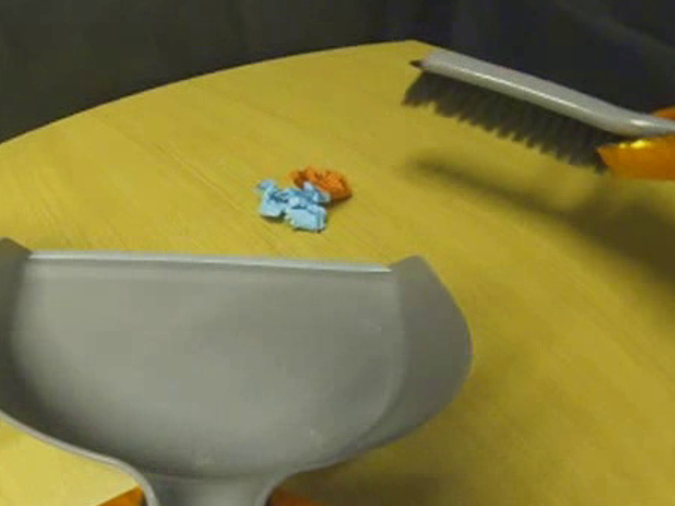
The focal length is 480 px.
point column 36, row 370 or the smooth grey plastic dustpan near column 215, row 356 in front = point column 36, row 370
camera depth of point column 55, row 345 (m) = 0.164
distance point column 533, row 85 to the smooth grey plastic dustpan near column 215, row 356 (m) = 0.304
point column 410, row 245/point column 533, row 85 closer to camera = point column 533, row 85
